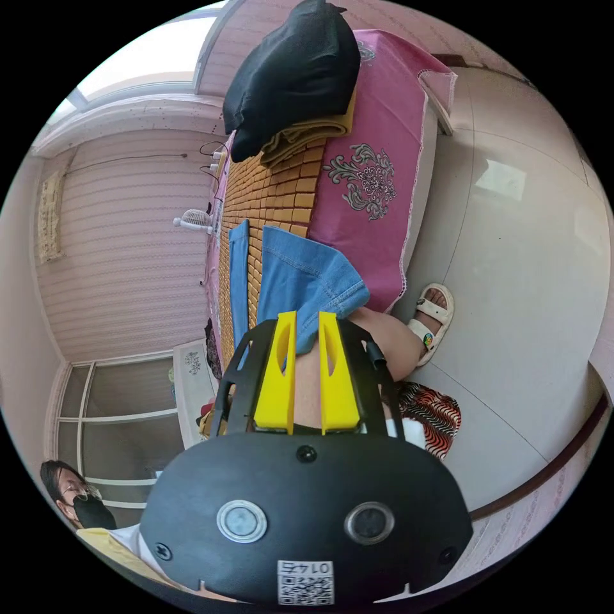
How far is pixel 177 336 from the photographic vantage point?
5.872 feet

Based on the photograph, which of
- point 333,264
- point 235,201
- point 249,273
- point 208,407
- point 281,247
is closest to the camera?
point 333,264

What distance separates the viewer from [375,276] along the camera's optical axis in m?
0.295

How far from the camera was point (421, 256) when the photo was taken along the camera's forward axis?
49.0 cm

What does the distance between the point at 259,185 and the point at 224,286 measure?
0.524m

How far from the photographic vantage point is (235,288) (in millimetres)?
523

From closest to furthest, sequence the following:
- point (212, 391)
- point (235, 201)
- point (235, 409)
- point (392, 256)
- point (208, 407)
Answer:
point (235, 409) → point (392, 256) → point (235, 201) → point (208, 407) → point (212, 391)

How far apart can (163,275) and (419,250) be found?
204.8 centimetres

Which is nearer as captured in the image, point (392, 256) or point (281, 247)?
point (281, 247)

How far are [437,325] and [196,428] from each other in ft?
5.761

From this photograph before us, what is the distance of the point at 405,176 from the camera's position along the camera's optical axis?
0.236 metres

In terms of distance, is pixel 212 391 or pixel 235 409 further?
pixel 212 391

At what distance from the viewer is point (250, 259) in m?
0.396

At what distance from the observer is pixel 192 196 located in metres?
1.240

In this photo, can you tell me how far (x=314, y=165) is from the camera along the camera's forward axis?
0.586ft

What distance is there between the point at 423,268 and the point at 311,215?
0.457 m

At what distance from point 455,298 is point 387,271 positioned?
30.4 centimetres

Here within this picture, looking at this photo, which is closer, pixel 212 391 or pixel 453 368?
pixel 453 368

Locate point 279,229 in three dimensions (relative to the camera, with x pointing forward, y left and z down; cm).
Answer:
(24.2, 4.3, -12.0)

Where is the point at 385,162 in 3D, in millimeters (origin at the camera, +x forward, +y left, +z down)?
(197, -113, -223)

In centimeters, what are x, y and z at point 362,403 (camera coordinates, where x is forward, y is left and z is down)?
(6.3, -2.1, 3.5)

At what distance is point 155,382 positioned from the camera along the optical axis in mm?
1602

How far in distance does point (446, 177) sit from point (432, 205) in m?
0.111
